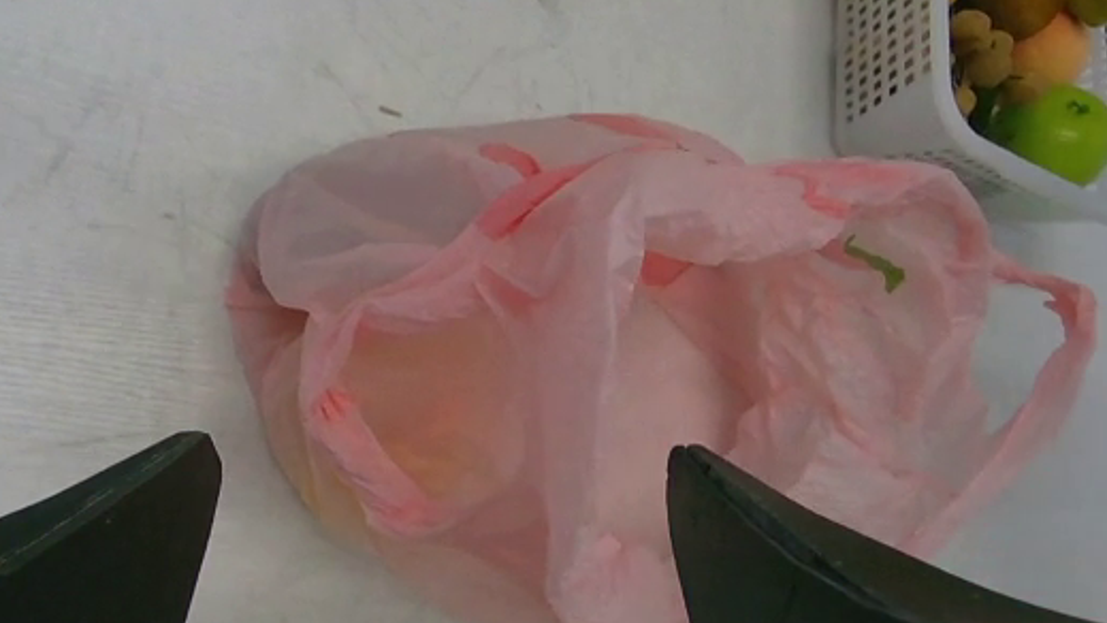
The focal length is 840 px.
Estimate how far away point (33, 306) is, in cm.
33.1
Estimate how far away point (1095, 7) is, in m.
0.567
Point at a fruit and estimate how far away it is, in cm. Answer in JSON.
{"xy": [1061, 133], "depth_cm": 56.1}
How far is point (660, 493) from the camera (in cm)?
45.5
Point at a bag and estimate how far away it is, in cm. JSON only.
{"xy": [493, 318], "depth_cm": 24.7}
